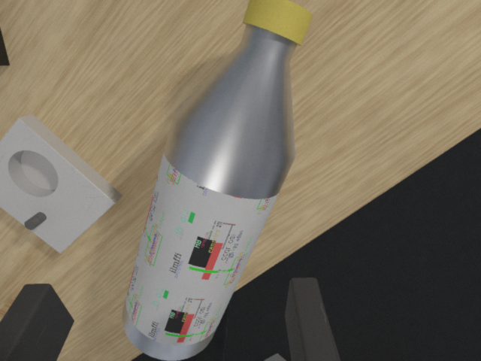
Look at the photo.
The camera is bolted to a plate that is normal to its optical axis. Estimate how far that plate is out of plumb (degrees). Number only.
66
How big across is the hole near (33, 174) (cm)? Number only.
3.5
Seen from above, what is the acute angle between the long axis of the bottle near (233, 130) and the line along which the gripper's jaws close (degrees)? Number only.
69
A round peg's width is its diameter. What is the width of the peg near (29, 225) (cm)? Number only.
0.8
